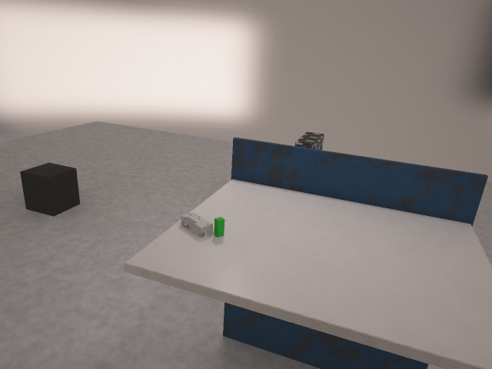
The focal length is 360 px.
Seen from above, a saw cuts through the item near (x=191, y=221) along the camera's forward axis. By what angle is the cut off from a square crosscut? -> about 47°
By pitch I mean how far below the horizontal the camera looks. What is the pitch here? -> about 21°
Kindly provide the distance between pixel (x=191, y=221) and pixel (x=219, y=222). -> about 3.8in
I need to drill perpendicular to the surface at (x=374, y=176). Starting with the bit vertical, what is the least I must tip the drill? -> about 90°
